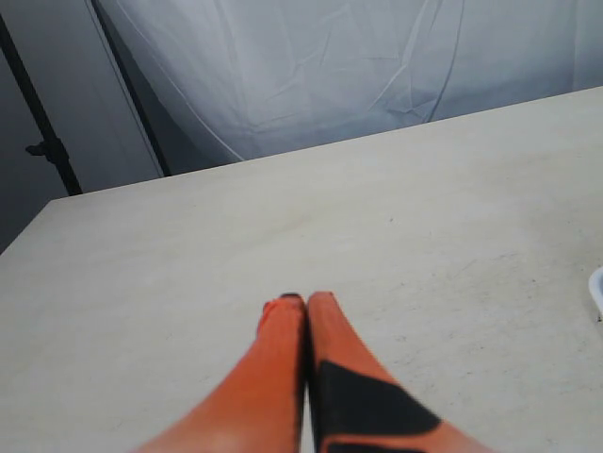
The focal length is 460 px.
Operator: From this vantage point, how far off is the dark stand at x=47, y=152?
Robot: 77.9 centimeters.
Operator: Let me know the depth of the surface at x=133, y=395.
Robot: 36.6 centimeters.
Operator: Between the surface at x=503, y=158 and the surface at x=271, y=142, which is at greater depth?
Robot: The surface at x=271, y=142.
